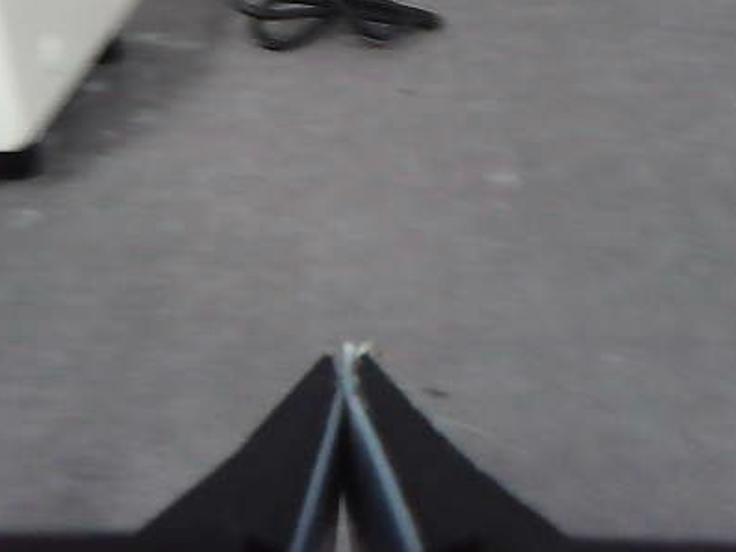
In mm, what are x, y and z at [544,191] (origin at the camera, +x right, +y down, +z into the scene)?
(85, -41, 402)

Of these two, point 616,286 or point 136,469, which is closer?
point 136,469

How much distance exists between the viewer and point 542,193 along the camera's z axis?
0.400m

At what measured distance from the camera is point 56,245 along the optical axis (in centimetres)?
36.1

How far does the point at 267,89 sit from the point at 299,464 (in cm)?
42.3

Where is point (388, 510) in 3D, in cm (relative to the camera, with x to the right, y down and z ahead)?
(0.2, 2.4, 9.0)

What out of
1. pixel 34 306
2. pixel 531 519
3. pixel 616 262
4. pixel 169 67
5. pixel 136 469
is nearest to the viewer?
pixel 531 519

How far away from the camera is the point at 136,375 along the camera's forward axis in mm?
300

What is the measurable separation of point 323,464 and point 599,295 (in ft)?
0.853

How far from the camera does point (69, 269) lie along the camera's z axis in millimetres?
348

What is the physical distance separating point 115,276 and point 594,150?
9.78 inches

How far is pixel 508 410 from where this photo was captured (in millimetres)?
290

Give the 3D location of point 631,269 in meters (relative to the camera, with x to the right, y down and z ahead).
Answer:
(0.110, -0.003, 0.354)

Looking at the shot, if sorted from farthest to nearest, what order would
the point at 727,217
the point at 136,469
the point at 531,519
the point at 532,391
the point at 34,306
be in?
the point at 727,217 > the point at 34,306 > the point at 532,391 > the point at 136,469 > the point at 531,519

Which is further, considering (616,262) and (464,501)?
(616,262)

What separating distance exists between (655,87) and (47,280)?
0.358 metres

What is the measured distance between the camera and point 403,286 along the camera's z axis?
0.342 m

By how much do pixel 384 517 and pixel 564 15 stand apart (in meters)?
0.559

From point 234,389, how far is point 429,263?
104 millimetres

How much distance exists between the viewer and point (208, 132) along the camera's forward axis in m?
0.446

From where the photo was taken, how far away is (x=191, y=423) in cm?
28.3

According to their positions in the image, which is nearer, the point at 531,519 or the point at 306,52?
the point at 531,519

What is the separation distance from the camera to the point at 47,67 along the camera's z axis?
0.389 metres
